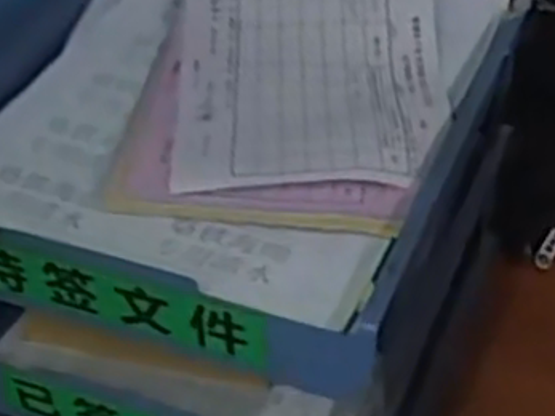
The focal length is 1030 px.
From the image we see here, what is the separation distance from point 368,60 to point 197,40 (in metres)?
0.098

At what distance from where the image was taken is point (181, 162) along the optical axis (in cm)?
51.9

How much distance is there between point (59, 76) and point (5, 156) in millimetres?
63

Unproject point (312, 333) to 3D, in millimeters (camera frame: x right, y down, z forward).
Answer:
(15, 52, 425)

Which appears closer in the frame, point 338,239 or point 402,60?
point 338,239

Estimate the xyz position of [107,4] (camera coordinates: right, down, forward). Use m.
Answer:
(-0.102, -0.122, 0.631)

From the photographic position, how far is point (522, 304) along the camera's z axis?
29.55 inches

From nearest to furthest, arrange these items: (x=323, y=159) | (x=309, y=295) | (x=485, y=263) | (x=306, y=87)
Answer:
1. (x=309, y=295)
2. (x=323, y=159)
3. (x=306, y=87)
4. (x=485, y=263)

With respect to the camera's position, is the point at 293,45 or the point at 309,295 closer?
the point at 309,295

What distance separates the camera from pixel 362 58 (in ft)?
1.932

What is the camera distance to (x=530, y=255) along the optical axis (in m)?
0.782

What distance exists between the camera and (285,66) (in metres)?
0.571

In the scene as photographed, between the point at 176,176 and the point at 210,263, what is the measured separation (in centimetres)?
6.1

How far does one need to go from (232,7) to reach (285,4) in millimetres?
31

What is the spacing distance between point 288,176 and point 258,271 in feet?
0.190

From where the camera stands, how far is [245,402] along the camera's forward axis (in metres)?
0.558

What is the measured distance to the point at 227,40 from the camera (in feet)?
1.942

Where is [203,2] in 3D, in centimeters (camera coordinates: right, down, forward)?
(-4.3, -12.1, 61.7)

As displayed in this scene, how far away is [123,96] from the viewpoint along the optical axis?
57.0 centimetres

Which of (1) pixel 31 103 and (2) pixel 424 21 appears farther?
(2) pixel 424 21

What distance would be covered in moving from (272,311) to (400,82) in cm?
18.6

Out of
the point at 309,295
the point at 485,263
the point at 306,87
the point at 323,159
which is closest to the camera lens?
the point at 309,295

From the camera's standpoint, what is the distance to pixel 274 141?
0.522m
